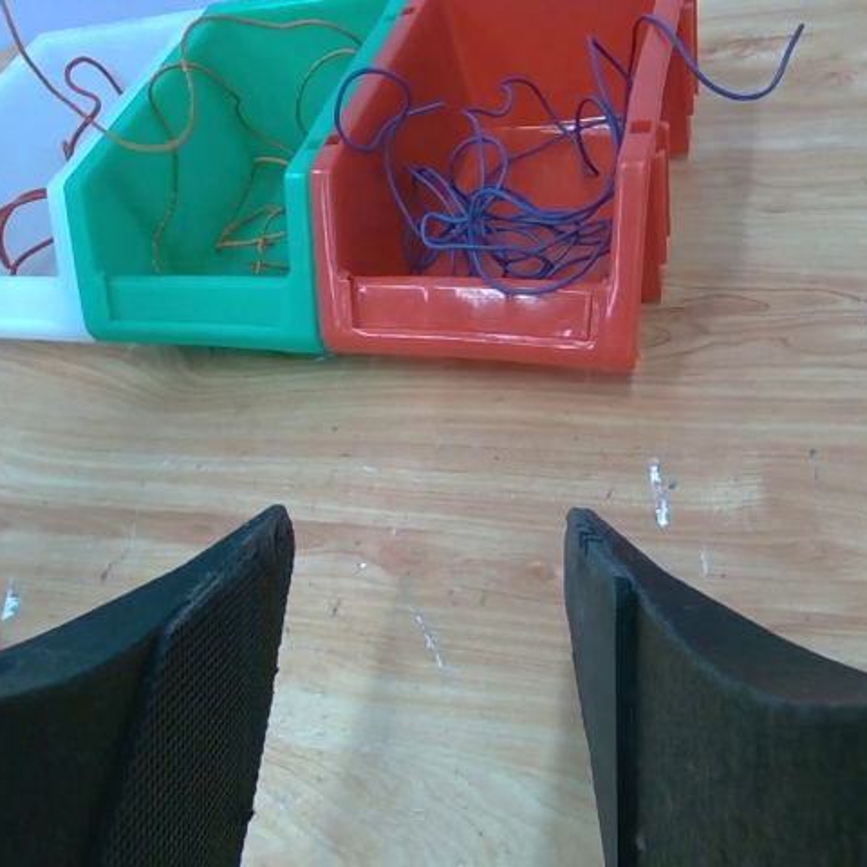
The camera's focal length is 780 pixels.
(1) With the gripper at the image centre, which of its sides is more likely to bump the green plastic bin located at (x=194, y=302), right or left?
Solution: left
(2) Which direction of camera yaw, right or left, would take the green plastic bin located at (x=194, y=302) farther from the middle of the image?
Solution: right
